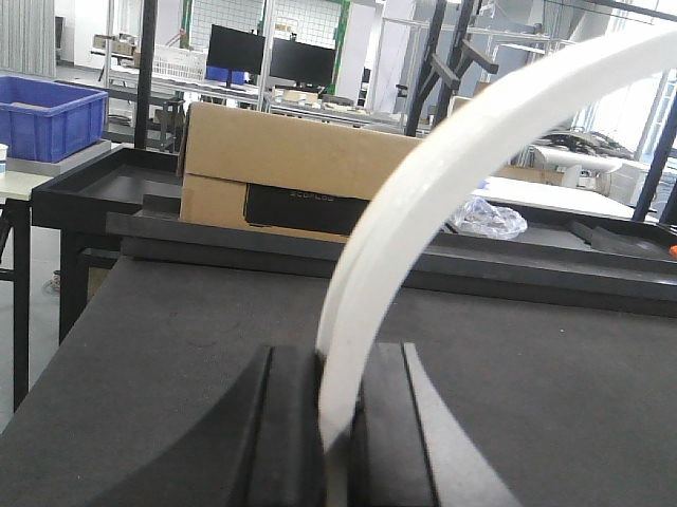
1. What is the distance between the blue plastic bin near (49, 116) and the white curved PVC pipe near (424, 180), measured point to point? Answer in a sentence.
As the crow flies, the blue plastic bin near (49, 116) to the white curved PVC pipe near (424, 180) is 1.49 m.
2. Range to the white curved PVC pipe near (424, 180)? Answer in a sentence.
The depth of the white curved PVC pipe near (424, 180) is 0.08 m.
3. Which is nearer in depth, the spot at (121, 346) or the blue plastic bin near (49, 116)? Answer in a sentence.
Depth-wise, of the spot at (121, 346) and the blue plastic bin near (49, 116), the nearer is the spot at (121, 346).
